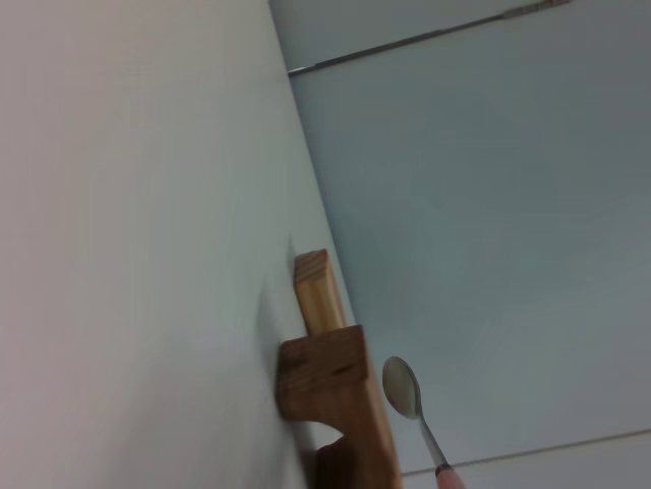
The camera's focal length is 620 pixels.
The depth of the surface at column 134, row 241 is 115 millimetres.
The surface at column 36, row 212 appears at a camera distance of 85 millimetres.
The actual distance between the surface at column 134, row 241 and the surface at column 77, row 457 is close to 44 millimetres.
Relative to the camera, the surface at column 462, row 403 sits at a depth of 575 millimetres.
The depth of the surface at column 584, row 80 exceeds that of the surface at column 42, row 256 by 380 millimetres.
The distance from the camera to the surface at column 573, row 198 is 496 millimetres.
